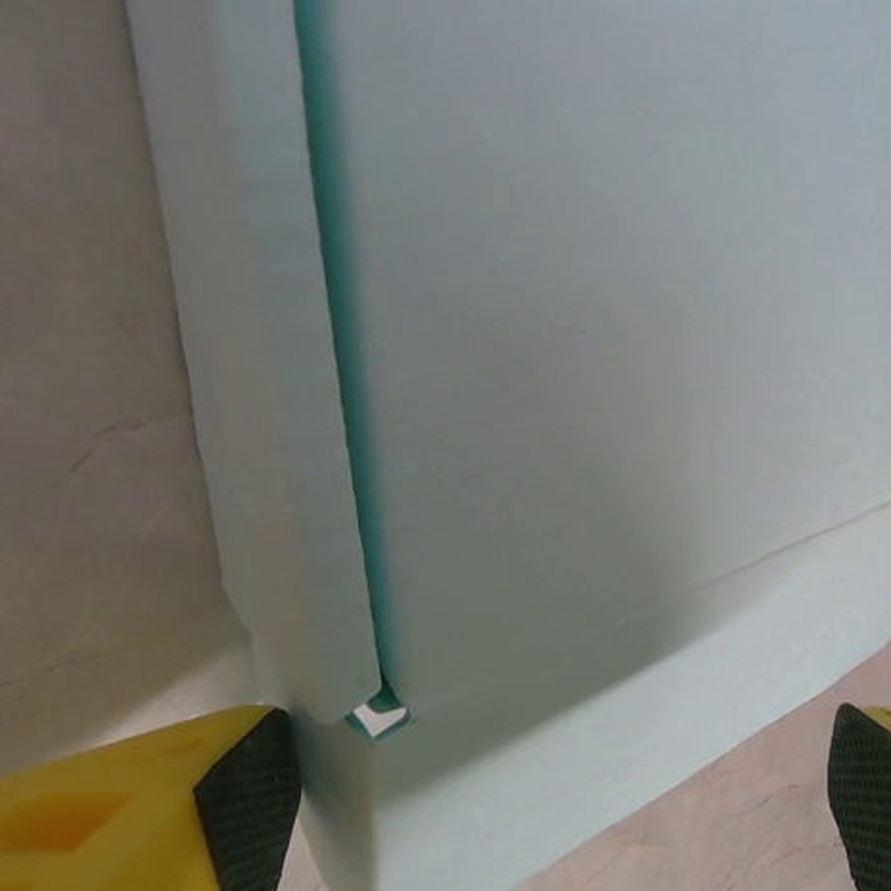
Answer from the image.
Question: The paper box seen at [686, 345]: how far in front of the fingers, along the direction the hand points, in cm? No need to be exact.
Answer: Approx. 2 cm.

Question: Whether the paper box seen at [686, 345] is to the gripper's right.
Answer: Yes.

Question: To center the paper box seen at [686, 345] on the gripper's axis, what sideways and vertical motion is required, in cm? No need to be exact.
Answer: 1 cm right; 4 cm up.

